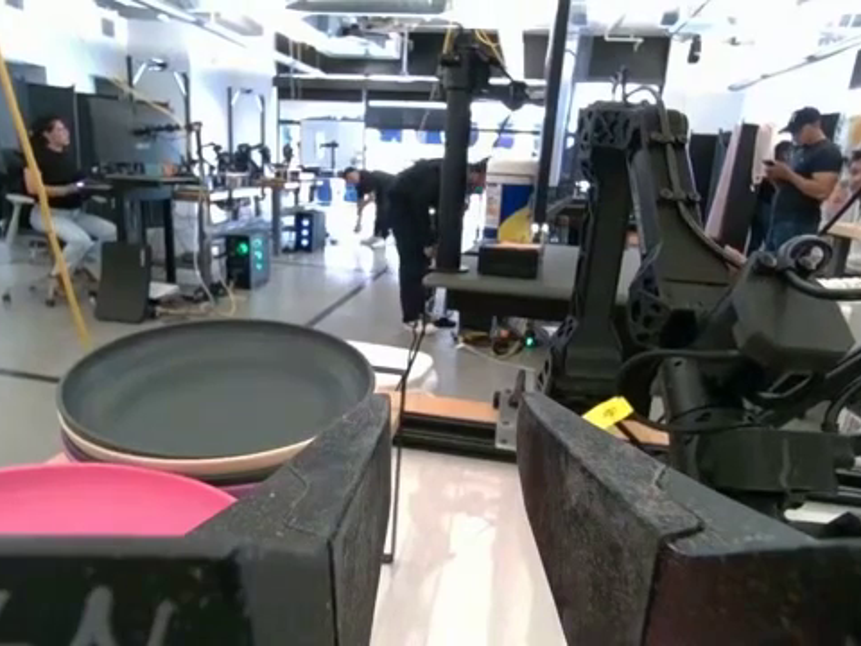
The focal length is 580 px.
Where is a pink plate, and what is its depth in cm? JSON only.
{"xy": [43, 499], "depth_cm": 25.6}
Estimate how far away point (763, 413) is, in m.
0.375
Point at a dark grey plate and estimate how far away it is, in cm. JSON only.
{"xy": [214, 388], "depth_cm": 41.1}
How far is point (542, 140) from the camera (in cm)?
111.4
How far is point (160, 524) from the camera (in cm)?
25.5
